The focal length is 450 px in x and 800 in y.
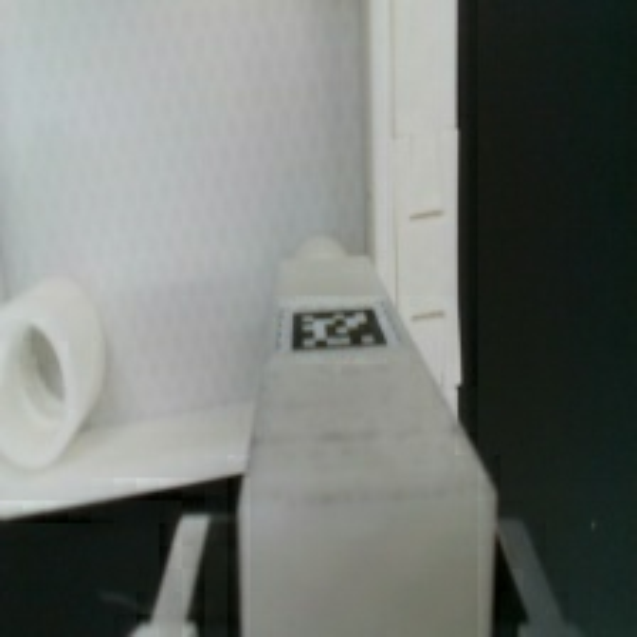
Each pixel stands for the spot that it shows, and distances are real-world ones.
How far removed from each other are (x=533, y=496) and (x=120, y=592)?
181mm

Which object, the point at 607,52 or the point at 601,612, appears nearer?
the point at 607,52

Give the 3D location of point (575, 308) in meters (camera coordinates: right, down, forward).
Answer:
(0.104, -0.001, 0.186)

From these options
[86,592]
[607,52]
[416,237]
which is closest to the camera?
[416,237]

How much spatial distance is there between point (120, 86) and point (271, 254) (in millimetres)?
64

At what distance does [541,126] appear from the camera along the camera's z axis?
0.575 ft

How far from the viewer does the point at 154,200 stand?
6.74 inches

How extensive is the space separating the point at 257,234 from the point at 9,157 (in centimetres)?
9.3

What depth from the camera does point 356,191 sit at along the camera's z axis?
17.4 cm

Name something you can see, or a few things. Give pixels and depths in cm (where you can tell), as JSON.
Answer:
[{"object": "tagged desk leg", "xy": [356, 470]}, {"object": "round socket", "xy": [44, 371], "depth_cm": 17.6}]

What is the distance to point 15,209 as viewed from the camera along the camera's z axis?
170mm

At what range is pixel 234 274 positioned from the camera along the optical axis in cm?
17.6

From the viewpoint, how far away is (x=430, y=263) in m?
0.15

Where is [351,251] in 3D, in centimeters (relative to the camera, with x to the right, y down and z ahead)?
(1.1, -1.4, 17.7)

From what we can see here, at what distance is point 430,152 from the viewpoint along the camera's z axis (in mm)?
148

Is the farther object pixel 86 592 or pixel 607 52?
pixel 86 592

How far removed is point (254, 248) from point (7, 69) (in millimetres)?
96

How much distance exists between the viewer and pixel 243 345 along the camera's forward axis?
0.593 feet
